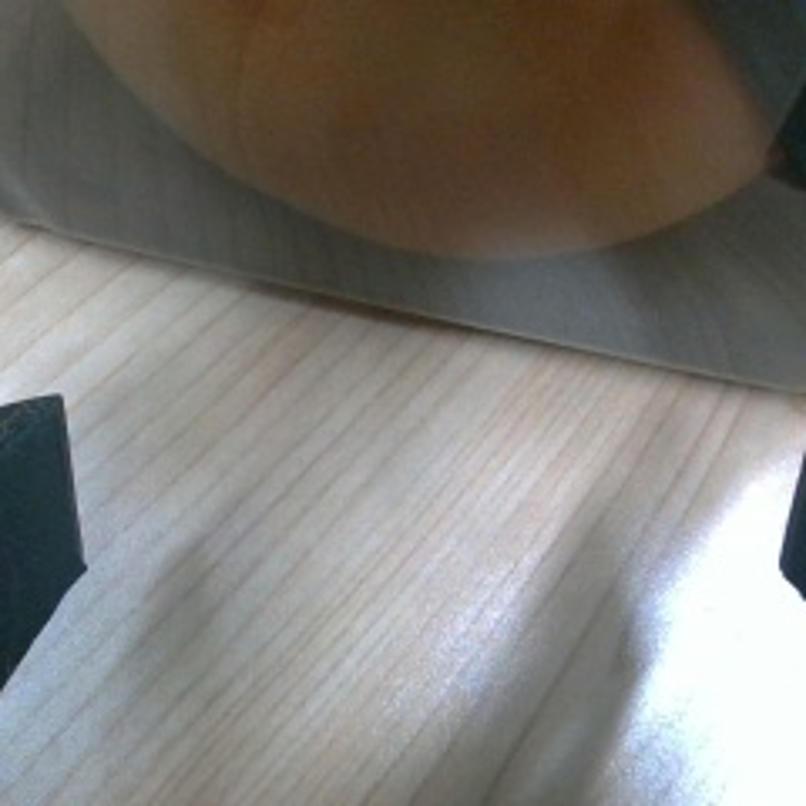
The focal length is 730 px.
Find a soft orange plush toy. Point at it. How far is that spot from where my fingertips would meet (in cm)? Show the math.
Where the fingertips would meet: at (425, 452), depth: about 11.4 cm
Soft orange plush toy: at (485, 129), depth: about 8.0 cm
Forward = object depth - fingertip depth = 8.0 - 11.4 = -3.4 cm
Right of the fingertips: about 0.4 cm
Down from the fingertips: about -3.8 cm
Distance = sqrt(forward^2 + right^2 + down^2) = sqrt((-3.4)^2 + 0.4^2 + (-3.8)^2) = 5.1 cm
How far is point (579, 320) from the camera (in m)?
0.105
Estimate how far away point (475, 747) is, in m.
0.107
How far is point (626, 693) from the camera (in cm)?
11.1
